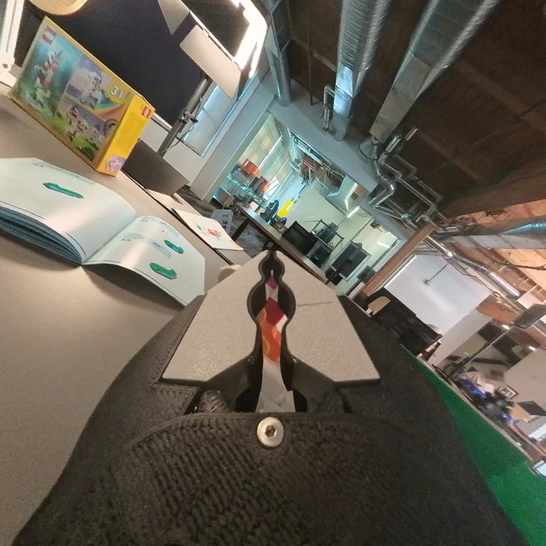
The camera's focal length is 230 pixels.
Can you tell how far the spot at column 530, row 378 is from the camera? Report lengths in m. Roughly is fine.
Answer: Roughly 4.84 m.
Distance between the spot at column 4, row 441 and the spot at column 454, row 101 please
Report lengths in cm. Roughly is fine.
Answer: approx 437 cm
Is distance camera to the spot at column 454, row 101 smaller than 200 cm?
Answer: no
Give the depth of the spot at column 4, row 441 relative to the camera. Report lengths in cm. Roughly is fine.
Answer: 9 cm from the camera.
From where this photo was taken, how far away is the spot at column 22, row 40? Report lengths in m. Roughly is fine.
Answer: It's 1.11 m away.
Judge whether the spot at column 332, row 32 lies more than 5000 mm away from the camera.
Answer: no
